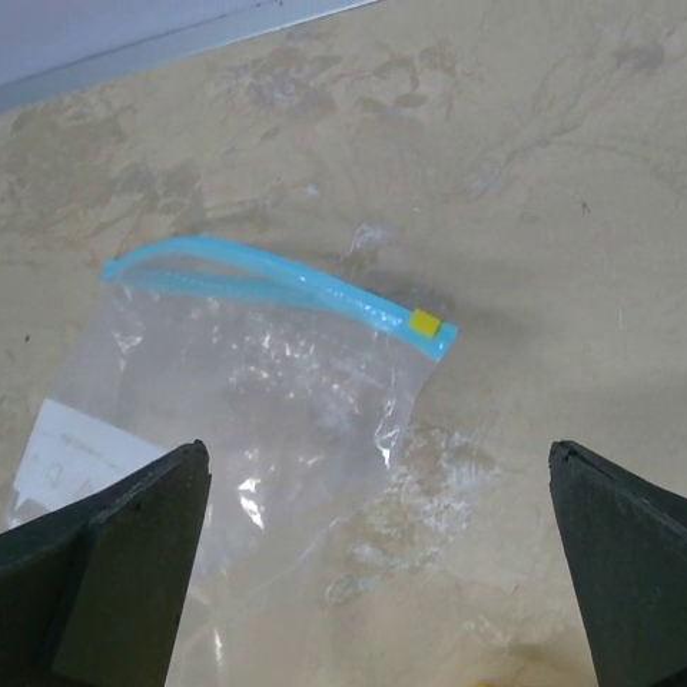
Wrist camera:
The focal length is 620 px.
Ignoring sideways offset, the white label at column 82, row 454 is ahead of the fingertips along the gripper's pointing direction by 5.9 centimeters.
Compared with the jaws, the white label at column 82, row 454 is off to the left.
